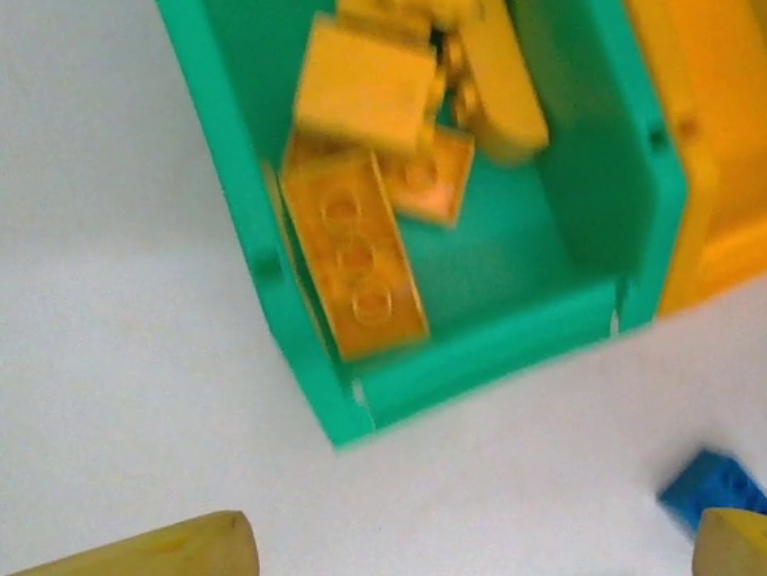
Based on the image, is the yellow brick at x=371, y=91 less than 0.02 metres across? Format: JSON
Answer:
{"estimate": false}
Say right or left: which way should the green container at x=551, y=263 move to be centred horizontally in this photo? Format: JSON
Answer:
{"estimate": "left"}
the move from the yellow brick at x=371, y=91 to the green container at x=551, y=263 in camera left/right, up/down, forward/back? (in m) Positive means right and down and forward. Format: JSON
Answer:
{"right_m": 0.063, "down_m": 0.048, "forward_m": 0.056}
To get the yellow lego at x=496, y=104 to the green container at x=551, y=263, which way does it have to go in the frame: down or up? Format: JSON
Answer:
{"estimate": "down"}
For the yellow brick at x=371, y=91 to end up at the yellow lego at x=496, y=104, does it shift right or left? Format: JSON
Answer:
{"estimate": "right"}
